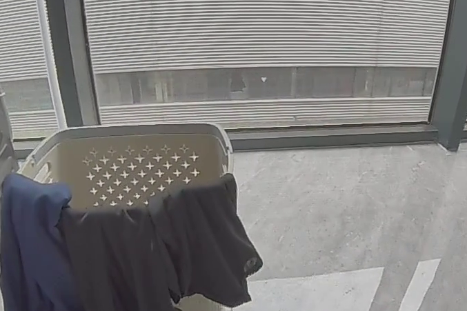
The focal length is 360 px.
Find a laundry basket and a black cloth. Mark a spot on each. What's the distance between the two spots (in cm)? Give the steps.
Laundry basket: pixel (107, 163), depth ≈ 77.8 cm
Black cloth: pixel (199, 226), depth ≈ 53.5 cm
Difference in the image plane ≈ 24.0 cm
Depth difference = 77.8 - 53.5 = 24.3 cm
Total distance = sqrt(difference in the image plane^2 + depth difference^2) = sqrt(24.0^2 + 24.3^2) = 34.2 cm
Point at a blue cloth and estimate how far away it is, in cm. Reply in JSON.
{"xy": [38, 285], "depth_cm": 54.6}
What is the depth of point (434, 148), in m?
1.395
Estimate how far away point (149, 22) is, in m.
1.235
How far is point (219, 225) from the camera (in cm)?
54.7
